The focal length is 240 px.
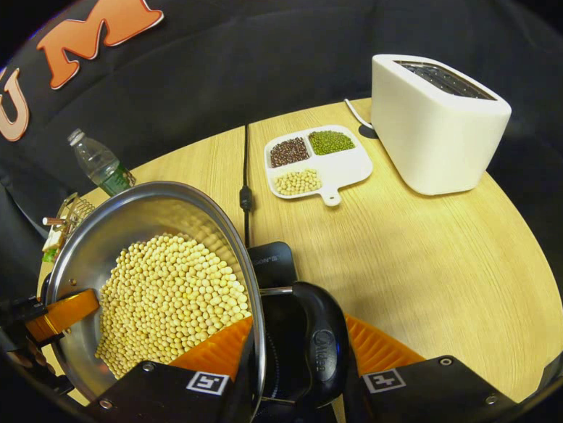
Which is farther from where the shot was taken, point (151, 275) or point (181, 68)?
point (181, 68)

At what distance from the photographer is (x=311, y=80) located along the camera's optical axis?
44.2cm

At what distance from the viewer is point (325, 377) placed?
0.076 metres

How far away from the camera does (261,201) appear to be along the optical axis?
1.061 ft

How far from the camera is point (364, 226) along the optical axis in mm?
253

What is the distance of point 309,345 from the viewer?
9.1 cm

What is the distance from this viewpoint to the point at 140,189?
18.2 cm

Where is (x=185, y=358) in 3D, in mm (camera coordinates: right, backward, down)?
(-43, -76, 72)

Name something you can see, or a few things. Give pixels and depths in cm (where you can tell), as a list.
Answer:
- black cable (245, 190)
- black induction cooktop (271, 259): 21.2 cm
- white toaster (435, 122): 16.5 cm
- wooden table (444, 261): 19.7 cm
- pot (118, 231): 20.0 cm

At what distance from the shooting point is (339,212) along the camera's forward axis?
0.904ft

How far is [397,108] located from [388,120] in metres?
0.039

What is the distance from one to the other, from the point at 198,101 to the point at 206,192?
25.8cm

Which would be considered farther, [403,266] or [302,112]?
[302,112]

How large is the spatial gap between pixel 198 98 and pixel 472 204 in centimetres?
55.6

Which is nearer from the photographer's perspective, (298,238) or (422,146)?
(422,146)

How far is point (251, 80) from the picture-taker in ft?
1.400

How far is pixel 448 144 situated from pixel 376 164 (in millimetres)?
133

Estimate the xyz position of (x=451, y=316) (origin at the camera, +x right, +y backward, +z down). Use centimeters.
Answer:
(16.5, -15.9, 11.7)
